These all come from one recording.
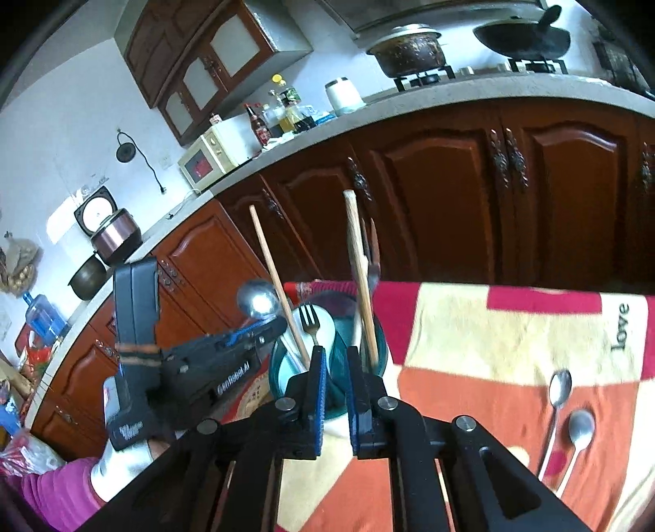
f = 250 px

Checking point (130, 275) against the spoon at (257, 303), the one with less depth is point (130, 275).
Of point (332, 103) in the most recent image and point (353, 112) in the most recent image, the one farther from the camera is point (332, 103) in the most recent image.
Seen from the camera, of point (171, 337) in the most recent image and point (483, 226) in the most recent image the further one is point (171, 337) in the most recent image.
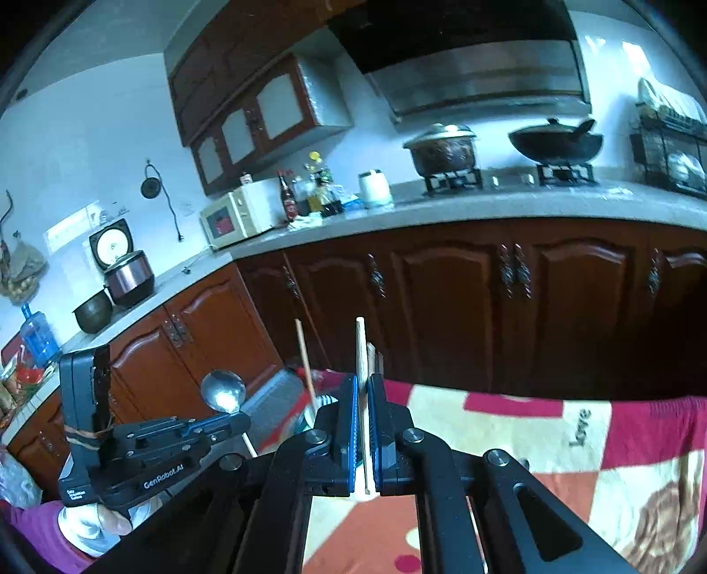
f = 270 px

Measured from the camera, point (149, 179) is 46.6 inches away.
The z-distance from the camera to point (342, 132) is 46.2 inches.
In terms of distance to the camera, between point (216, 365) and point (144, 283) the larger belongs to point (216, 365).
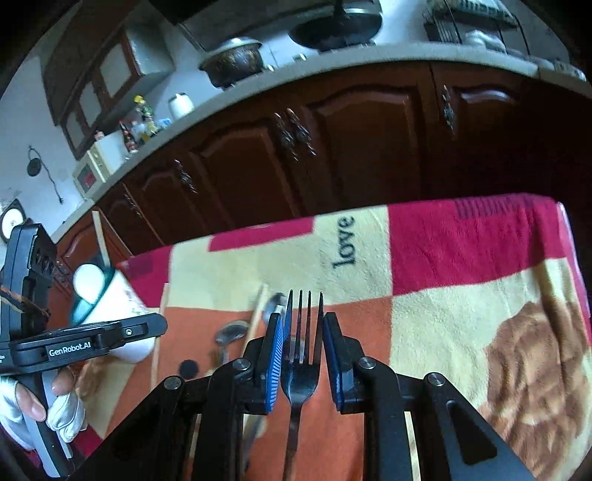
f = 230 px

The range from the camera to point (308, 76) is 16.4 inches.
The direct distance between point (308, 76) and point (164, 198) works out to 27.8 inches.
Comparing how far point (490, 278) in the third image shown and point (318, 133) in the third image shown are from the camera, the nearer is point (490, 278) in the third image shown.
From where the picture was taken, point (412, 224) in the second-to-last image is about 27.4 inches away.
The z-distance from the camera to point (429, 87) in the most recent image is 14.2 inches.
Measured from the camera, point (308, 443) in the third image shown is 5.5 inches away.
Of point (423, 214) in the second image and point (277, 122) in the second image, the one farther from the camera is point (277, 122) in the second image.
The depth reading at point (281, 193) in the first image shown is 34.6 inches.
